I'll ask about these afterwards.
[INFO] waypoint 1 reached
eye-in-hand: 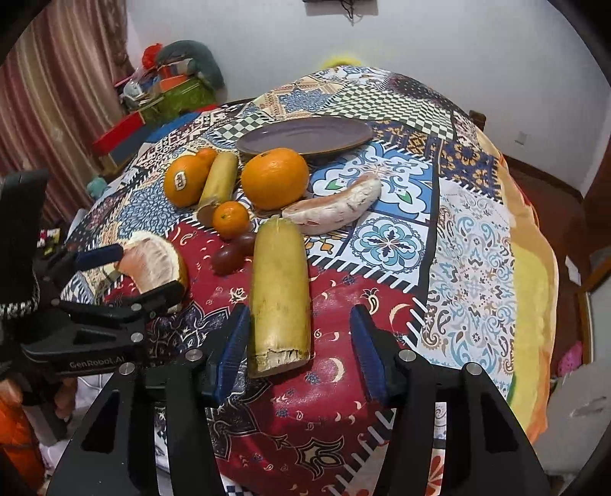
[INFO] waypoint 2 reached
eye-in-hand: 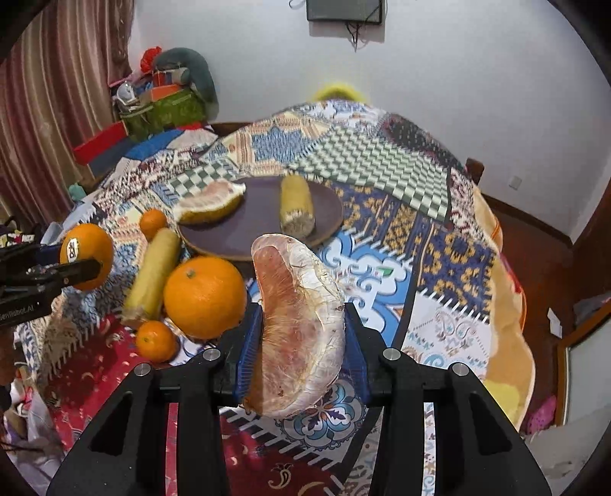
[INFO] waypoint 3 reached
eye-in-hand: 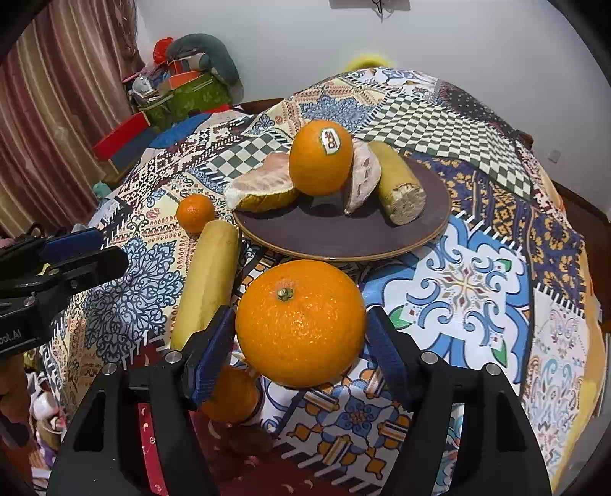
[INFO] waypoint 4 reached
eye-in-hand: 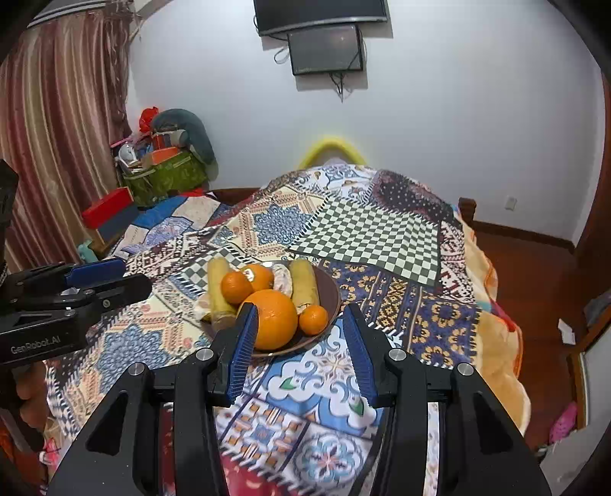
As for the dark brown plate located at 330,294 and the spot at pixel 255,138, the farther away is the spot at pixel 255,138.
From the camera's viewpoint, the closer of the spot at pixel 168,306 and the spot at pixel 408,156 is the spot at pixel 168,306.
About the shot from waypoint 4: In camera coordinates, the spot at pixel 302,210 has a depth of 0.530 meters.
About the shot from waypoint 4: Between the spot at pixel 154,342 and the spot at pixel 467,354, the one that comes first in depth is the spot at pixel 467,354.
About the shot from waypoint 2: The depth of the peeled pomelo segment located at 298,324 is 0.103 meters.
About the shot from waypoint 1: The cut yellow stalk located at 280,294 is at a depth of 0.132 meters.
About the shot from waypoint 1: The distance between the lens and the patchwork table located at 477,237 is 0.187 meters.
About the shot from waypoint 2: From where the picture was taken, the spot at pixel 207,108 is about 1.456 meters away.
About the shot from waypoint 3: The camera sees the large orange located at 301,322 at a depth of 0.091 meters.
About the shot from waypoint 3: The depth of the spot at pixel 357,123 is 0.321 meters.
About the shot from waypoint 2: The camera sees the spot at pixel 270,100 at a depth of 1.307 meters.
